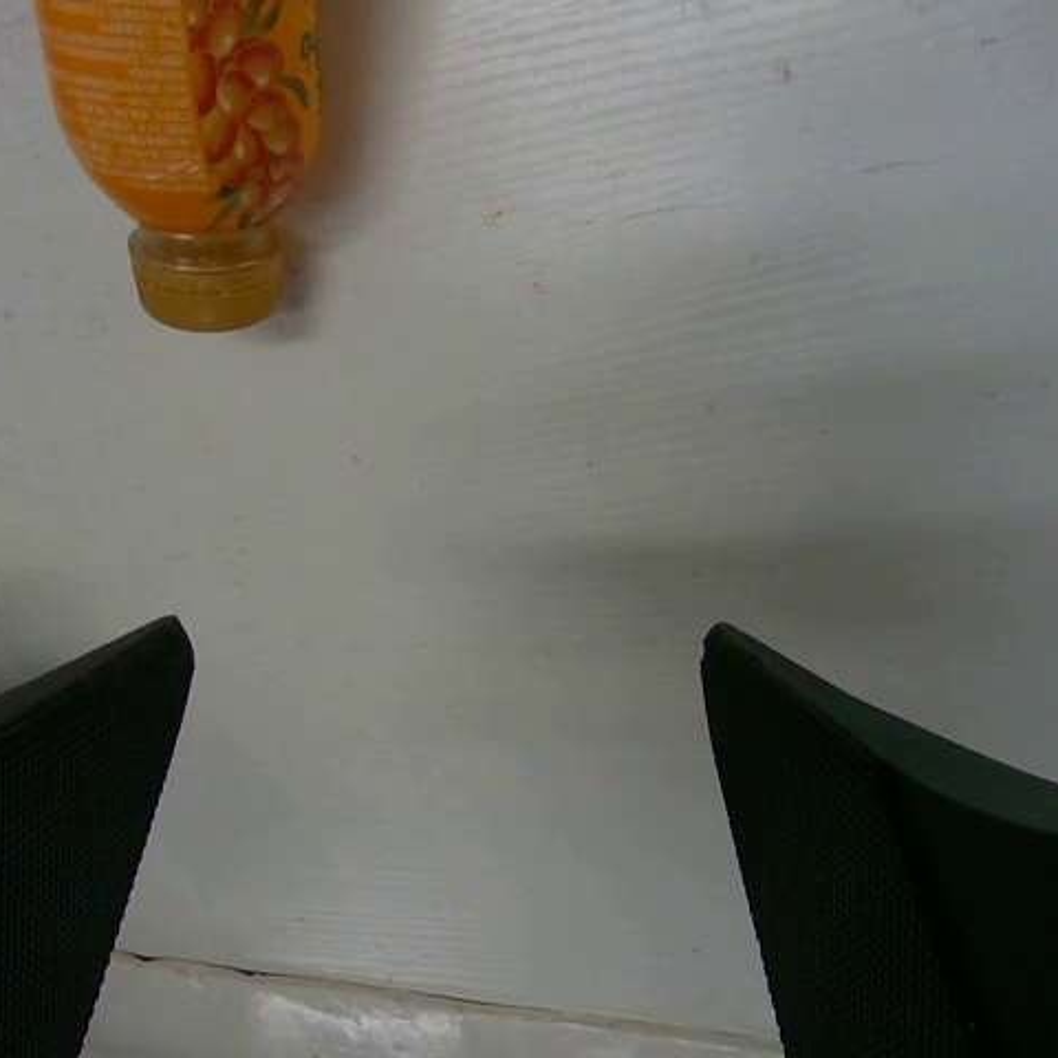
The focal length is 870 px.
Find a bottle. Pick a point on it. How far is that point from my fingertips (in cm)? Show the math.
Where the fingertips would meet: at (444, 638), depth ≈ 14.9 cm
Bottle: at (184, 98), depth ≈ 18.6 cm
Forward = object depth − fingertip depth = 18.6 − 14.9 = 3.7 cm
Right of the fingertips ≈ -5.8 cm
Down from the fingertips ≈ -11.3 cm
Distance = √(forward² + right² + down²) = √(3.7² + (-5.8)² + (-11.3)²) = 13.2 cm
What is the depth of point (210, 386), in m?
0.282
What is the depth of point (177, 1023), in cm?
43.3
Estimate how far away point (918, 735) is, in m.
0.093
